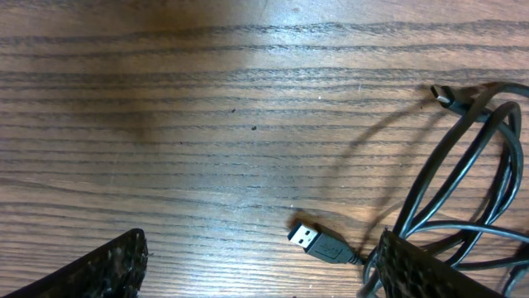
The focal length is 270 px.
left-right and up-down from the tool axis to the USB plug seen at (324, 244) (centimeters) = 3 to the right, then 4 down
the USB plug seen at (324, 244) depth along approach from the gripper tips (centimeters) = 4
